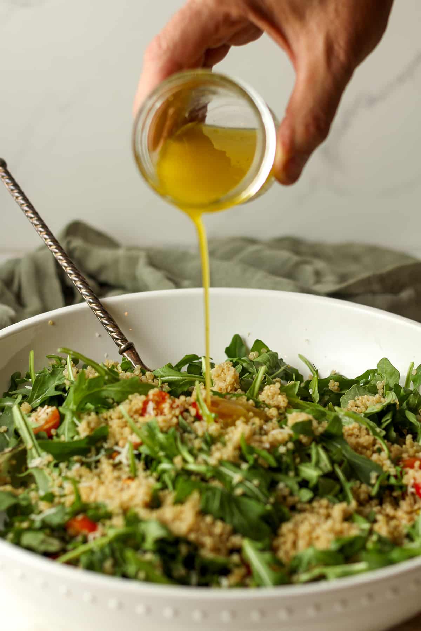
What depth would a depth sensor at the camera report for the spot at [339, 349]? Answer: 56.0 cm
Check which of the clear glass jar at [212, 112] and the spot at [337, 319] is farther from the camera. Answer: the spot at [337, 319]
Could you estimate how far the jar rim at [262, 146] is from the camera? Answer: 45.1 cm
